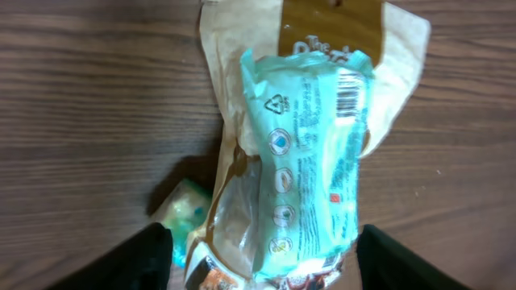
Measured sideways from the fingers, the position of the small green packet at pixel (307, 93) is 2.4 cm to the right.
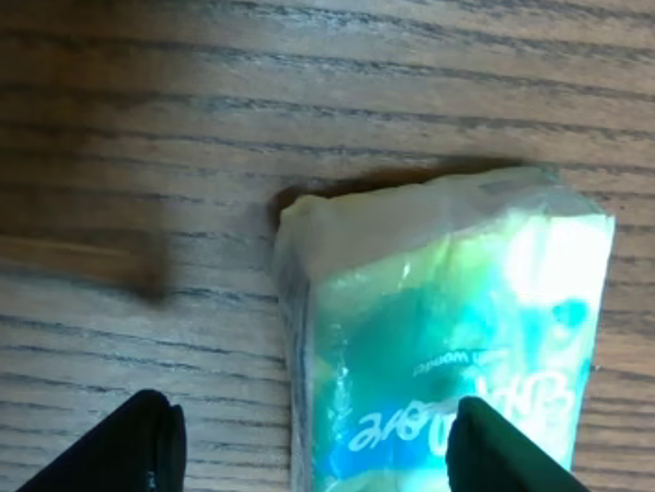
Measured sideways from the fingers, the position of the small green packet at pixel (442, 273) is 2.1 cm to the right.
